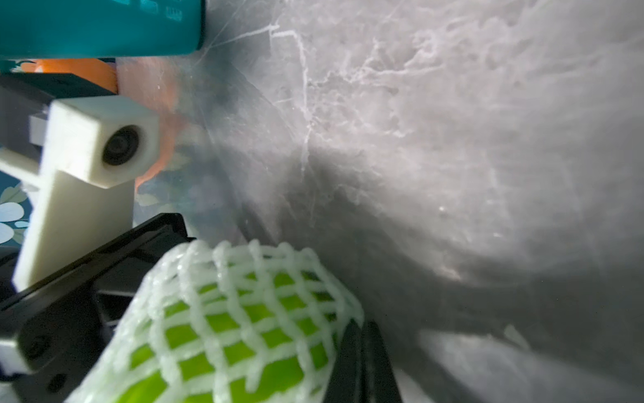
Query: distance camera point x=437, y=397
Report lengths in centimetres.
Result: That's 9.0 cm.
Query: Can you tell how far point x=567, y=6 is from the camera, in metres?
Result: Roughly 0.050 m.
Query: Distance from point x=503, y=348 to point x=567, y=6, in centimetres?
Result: roughly 7.8 cm
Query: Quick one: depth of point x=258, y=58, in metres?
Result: 0.149 m or so.
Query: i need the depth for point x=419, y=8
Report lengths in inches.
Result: 3.0 in, roughly.
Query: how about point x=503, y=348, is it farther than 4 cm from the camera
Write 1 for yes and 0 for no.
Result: 1
